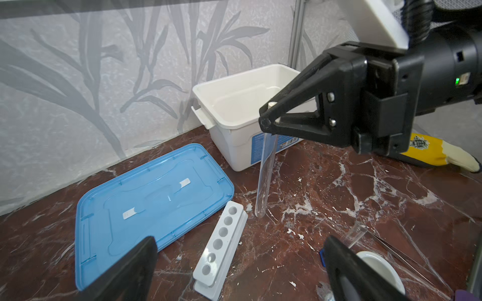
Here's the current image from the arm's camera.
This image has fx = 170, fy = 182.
1. With x increasing rightward, is the step dx from the blue lid near x=145, y=203 to the image centre positive?
yes
2. Would the blue lid near x=145, y=203 be right of centre in a horizontally flipped copy of this image?
yes
